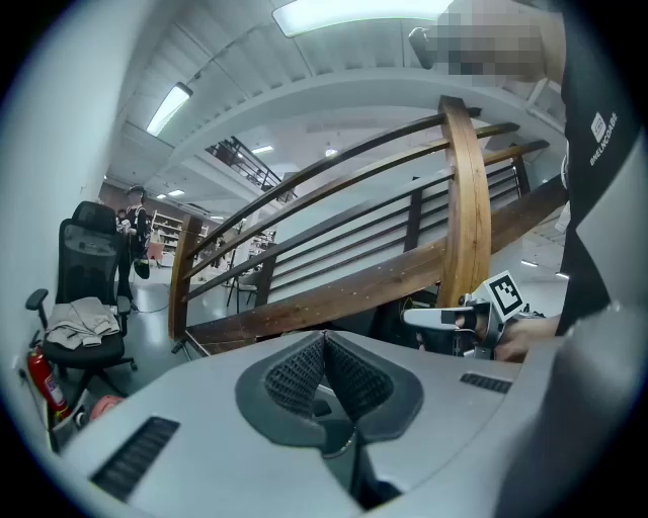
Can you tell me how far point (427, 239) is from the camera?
184.6 cm

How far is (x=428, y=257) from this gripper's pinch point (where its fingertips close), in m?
0.775

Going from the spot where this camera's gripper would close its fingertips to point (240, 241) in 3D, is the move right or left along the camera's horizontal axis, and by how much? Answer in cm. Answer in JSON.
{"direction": "left", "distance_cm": 56.9}

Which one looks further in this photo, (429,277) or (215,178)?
(215,178)

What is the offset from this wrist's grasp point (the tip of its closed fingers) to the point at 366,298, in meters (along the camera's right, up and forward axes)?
(0.210, -0.160, 0.639)

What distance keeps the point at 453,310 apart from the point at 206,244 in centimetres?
155.5

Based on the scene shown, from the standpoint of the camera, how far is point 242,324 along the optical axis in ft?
3.268

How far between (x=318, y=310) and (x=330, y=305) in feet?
0.254

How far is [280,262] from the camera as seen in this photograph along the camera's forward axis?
2661mm

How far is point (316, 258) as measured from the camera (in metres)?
2.480

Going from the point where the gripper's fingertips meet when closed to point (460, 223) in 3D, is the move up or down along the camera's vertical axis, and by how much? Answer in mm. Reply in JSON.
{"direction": "up", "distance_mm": 206}

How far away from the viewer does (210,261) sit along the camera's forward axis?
105.2cm

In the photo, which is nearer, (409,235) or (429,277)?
(429,277)

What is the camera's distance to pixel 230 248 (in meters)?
0.986

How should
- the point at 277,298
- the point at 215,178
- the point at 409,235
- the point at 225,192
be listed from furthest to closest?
the point at 225,192 → the point at 215,178 → the point at 277,298 → the point at 409,235

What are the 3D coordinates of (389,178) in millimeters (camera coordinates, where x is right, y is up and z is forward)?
(1200, 1438, 2477)

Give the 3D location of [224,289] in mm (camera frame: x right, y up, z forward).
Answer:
(-2587, -854, 3541)

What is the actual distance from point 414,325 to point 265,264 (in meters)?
2.570

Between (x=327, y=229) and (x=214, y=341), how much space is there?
1381 millimetres

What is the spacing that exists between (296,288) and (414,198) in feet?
7.577

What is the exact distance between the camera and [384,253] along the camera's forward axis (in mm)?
2080

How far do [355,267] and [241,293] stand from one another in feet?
7.675

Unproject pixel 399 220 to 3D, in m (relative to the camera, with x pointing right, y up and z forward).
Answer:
(1.174, 0.577, 2.181)

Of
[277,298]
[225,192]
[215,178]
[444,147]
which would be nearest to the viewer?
[444,147]

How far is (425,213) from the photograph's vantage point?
6.288ft

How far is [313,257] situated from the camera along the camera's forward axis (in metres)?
2.508

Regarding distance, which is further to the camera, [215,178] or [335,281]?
[215,178]
